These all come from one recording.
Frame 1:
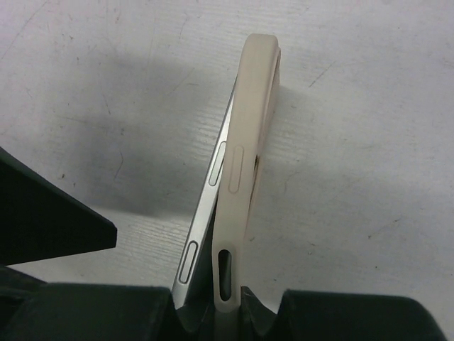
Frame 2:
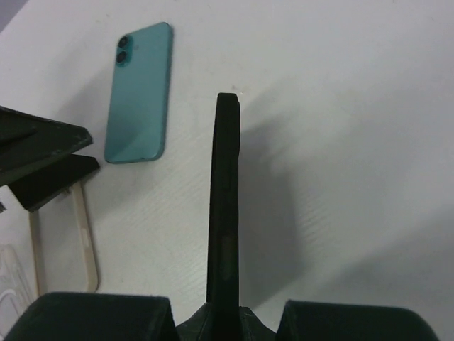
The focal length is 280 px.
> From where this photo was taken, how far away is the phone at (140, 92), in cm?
~23.5 centimetres
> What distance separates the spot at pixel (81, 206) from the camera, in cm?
~27.1 centimetres
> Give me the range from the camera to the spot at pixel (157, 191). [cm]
~23.6 centimetres
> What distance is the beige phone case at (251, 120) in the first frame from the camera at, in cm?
~9.1 centimetres
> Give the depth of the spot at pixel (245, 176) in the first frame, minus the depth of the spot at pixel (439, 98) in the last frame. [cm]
-6.1 centimetres
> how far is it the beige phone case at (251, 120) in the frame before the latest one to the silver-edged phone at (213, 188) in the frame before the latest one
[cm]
~3.1 centimetres
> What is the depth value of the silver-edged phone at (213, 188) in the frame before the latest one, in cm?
~10.7 centimetres
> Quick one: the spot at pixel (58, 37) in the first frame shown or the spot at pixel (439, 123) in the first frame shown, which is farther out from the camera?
the spot at pixel (58, 37) in the first frame shown
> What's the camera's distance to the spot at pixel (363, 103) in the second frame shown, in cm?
~17.0 centimetres
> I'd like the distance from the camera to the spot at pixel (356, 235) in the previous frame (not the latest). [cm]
~16.4 centimetres
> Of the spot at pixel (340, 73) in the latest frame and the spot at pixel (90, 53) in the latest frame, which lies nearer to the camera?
the spot at pixel (340, 73) in the latest frame
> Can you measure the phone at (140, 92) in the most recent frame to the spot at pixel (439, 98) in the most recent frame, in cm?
~21.0 centimetres
